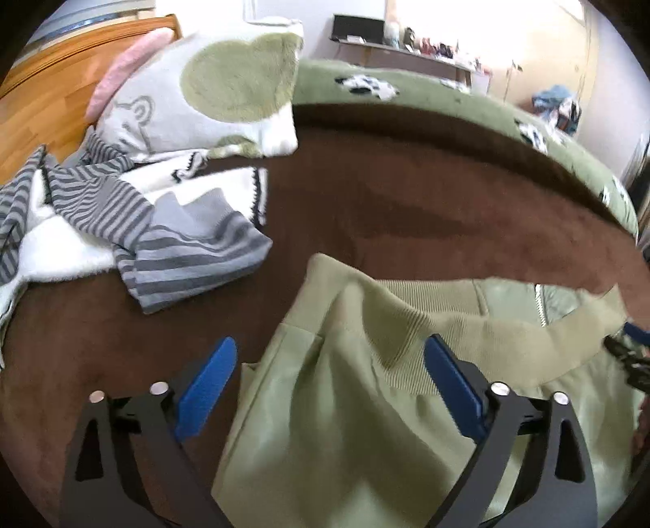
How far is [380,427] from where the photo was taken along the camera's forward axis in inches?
4.21

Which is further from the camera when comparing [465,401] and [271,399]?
[271,399]

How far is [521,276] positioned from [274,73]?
0.508 metres

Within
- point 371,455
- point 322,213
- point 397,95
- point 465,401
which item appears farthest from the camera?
point 397,95

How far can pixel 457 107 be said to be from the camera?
37.8cm

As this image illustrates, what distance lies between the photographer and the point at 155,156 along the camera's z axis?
14.25 inches

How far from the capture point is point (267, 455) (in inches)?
4.06

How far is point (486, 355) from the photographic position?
149mm

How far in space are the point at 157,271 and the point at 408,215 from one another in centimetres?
27.0

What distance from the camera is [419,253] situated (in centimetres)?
24.5

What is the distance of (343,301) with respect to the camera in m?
0.149

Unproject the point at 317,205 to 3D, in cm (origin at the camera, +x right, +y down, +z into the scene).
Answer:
(-1.0, -7.4, 28.5)

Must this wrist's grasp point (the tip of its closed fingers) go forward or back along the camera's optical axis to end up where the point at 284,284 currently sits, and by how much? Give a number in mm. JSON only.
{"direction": "forward", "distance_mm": 79}

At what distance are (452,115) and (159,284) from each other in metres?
0.533

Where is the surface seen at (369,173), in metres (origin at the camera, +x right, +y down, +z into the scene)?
(0.063, -0.140, 0.343)

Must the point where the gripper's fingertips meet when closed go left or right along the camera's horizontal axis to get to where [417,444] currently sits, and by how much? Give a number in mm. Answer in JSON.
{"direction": "right", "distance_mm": 47}

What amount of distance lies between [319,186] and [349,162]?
8.7 cm

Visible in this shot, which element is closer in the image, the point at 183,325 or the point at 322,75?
the point at 183,325

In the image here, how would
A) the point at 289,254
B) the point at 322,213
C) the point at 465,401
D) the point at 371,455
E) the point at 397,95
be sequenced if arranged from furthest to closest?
the point at 397,95
the point at 322,213
the point at 289,254
the point at 371,455
the point at 465,401

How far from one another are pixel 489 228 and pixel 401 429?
11.46 inches

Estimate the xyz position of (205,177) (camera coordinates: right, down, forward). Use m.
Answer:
(-0.157, -0.119, 0.283)

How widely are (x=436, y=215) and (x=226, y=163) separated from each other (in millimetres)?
318

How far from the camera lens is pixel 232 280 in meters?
0.207

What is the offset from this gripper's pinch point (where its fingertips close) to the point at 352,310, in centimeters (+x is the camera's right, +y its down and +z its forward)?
(1.6, -1.0, 1.6)

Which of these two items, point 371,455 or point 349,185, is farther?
point 349,185

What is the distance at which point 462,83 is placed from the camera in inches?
48.20

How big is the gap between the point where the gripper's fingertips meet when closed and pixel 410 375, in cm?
6.3
